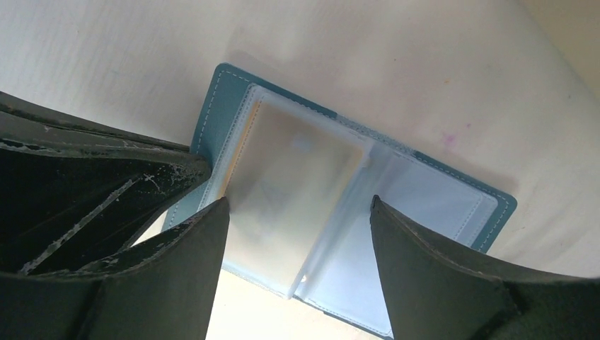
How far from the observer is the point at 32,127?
8.6 centimetres

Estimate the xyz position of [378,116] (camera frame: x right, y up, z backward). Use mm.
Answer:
(36, 26, -147)

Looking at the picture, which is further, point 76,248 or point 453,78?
point 453,78

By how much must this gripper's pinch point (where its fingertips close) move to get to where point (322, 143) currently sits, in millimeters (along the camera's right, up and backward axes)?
(11, 30, 3)

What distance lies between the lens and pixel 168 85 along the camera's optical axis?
0.485ft

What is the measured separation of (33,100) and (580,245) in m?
0.294

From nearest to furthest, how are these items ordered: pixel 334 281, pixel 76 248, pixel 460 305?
pixel 460 305 < pixel 76 248 < pixel 334 281

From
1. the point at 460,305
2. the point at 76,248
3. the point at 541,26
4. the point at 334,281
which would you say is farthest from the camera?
the point at 334,281

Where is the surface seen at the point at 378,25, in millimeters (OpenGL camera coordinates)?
(34, 65, -136)

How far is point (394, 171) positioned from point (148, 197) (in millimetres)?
114

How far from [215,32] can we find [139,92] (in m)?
0.048

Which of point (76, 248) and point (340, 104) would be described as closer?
point (76, 248)

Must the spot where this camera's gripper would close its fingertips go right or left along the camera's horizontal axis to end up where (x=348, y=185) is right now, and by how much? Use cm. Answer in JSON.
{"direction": "right", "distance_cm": 2.4}

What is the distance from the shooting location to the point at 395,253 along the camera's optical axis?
0.110m

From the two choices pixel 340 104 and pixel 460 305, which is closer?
pixel 460 305

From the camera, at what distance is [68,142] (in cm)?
9.1

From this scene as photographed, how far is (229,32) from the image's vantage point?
0.140m

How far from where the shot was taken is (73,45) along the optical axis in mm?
145

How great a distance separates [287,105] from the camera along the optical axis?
5.68 inches

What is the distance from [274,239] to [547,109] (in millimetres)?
147

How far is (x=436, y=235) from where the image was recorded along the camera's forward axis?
9.8 cm

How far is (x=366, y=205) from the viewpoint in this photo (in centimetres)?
15.8

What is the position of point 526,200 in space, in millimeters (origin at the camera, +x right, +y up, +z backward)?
(115, -15, -154)

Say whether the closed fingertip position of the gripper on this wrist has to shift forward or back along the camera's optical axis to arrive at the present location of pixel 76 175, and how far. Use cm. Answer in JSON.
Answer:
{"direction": "back", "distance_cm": 5.1}

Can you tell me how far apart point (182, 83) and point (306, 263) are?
0.112 m

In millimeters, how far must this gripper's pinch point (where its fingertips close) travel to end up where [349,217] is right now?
29

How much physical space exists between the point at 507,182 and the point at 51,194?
0.629 ft
